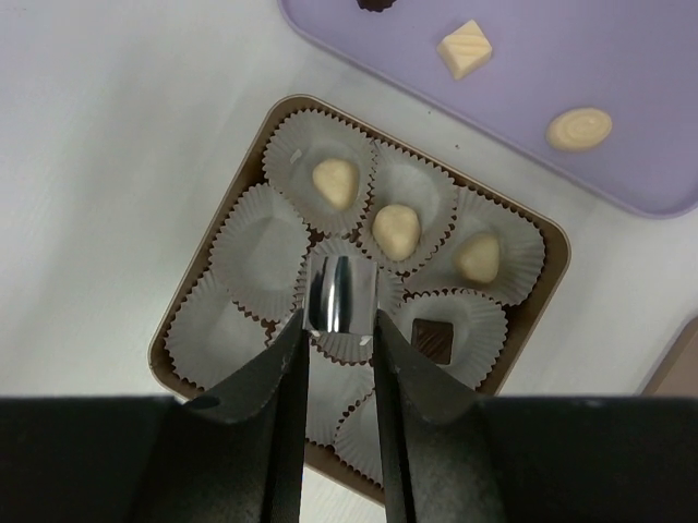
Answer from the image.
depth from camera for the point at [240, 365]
277 millimeters

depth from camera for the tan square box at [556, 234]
232 millimeters

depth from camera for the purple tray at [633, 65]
272 millimeters

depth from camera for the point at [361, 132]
249 millimeters

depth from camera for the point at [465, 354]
270 millimeters

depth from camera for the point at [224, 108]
289 millimeters

